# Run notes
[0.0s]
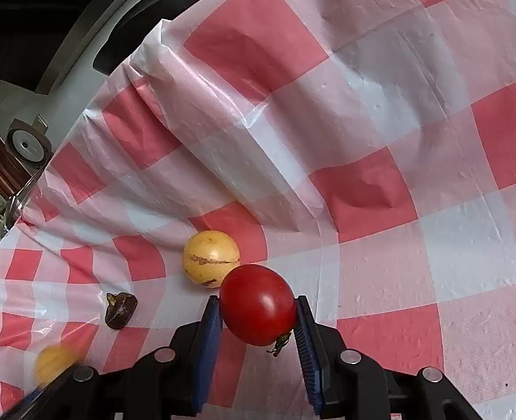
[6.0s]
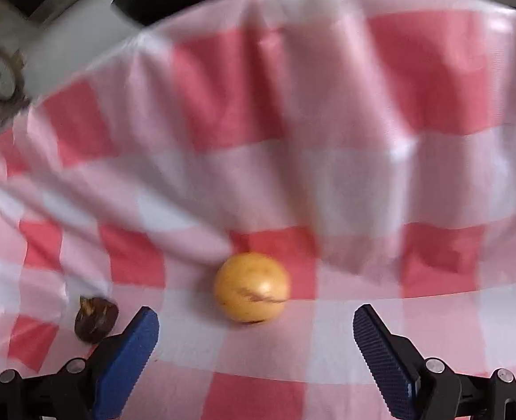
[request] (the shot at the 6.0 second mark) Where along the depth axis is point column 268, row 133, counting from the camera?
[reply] Point column 268, row 133 has a depth from the camera of 4.6 in.
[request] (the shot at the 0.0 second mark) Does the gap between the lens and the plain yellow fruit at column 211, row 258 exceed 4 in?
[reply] yes
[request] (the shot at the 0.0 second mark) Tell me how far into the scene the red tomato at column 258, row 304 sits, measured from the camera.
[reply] As far as I can tell, the red tomato at column 258, row 304 is 4.1 in from the camera.
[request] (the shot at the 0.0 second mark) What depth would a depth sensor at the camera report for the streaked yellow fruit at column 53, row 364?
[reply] The streaked yellow fruit at column 53, row 364 lies at roughly 8.3 in from the camera.
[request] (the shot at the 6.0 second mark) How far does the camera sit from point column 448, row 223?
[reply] Point column 448, row 223 has a depth from the camera of 4.8 in.
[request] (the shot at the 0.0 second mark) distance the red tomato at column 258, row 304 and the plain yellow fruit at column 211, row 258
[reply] Straight-line distance, the red tomato at column 258, row 304 to the plain yellow fruit at column 211, row 258: 3.6 in.
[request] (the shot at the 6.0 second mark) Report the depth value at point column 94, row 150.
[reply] The distance from the camera to point column 94, row 150 is 5.7 in.
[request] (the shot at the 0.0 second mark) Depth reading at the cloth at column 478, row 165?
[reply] The estimated depth of the cloth at column 478, row 165 from the camera is 4.7 in.
